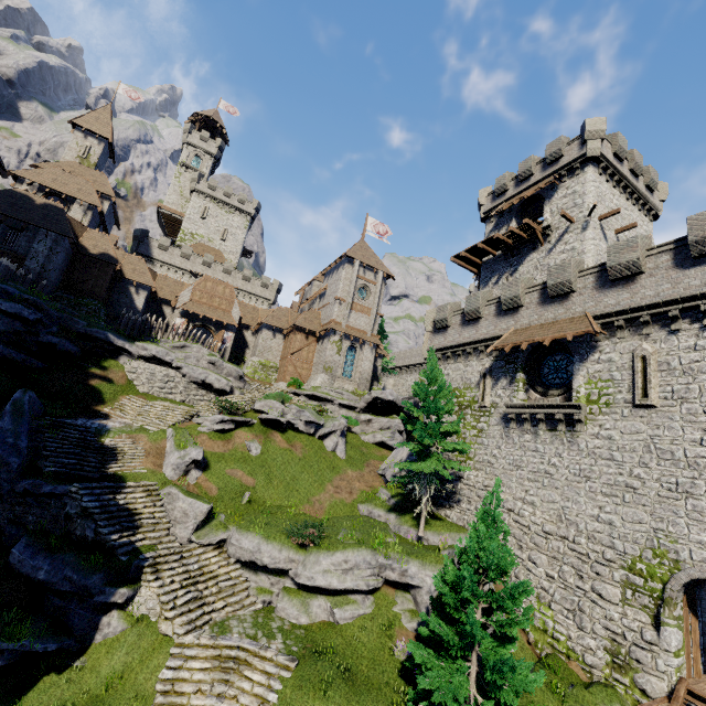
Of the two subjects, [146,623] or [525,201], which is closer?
[146,623]

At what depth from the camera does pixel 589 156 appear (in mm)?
26406

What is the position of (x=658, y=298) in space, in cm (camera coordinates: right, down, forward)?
(1315, -235, 1522)

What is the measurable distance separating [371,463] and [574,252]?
22240mm

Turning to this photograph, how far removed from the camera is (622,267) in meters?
16.4

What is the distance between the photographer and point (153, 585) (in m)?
13.5

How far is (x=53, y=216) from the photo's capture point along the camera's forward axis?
2831cm

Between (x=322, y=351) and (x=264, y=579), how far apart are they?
2542 cm

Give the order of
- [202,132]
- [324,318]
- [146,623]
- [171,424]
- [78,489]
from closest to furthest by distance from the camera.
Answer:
1. [146,623]
2. [78,489]
3. [171,424]
4. [324,318]
5. [202,132]

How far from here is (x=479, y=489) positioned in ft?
66.5

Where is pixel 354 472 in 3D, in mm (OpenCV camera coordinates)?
(125, 9022, 26609)

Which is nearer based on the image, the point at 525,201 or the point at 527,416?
the point at 527,416

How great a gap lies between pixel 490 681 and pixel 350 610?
597cm

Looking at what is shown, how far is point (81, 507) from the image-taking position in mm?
14555

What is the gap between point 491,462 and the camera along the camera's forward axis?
20531 millimetres

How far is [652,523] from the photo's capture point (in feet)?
44.7

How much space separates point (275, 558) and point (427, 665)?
790 centimetres

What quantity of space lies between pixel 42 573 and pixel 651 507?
23.1 meters

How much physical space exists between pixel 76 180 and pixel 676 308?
48.2m

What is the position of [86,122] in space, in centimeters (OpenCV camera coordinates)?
(-3038, -2623, 4025)

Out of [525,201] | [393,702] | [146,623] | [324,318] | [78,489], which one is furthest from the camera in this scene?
[324,318]

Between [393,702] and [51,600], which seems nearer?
[393,702]

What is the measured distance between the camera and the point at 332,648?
503 inches
